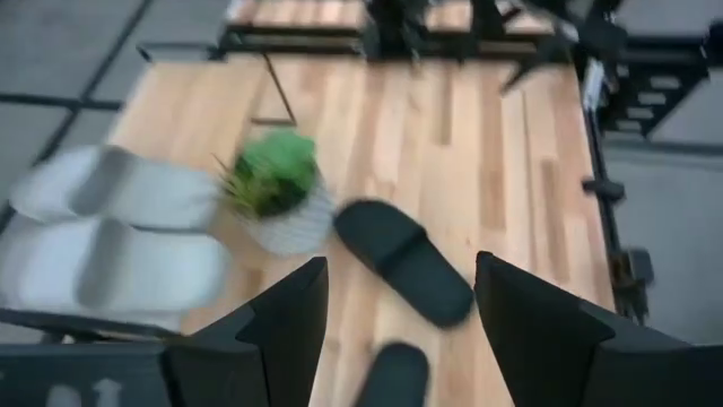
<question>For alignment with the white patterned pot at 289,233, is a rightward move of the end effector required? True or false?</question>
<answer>false</answer>
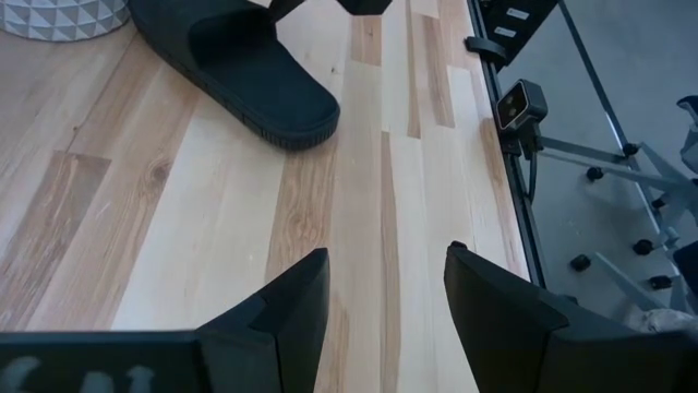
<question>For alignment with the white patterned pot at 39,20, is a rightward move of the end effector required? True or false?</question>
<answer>false</answer>
